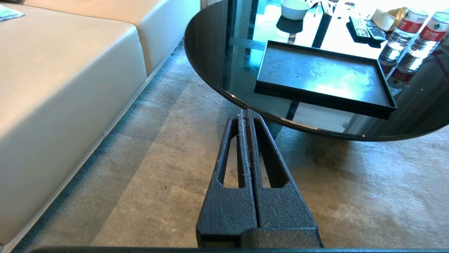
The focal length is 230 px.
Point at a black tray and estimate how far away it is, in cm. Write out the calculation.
Location: (312, 76)
Edge pixels: (261, 65), (389, 90)
Size in pixels = √((389 - 261)² + (90 - 65)²) = 130 px
Real size ≈ 36.1 cm
Distance = focal length · real size / size in pixels = 230 · 36.1 / 130 = 63.9 cm
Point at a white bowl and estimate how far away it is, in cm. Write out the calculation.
Location: (296, 11)
Edge pixels: (281, 10), (308, 10)
Size in pixels = 308 - 281 = 27 px
Real size ≈ 10.6 cm
Distance = focal length · real size / size in pixels = 230 · 10.6 / 27 = 90.3 cm
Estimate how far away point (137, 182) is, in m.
0.90
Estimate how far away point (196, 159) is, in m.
0.99
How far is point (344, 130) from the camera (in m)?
0.54
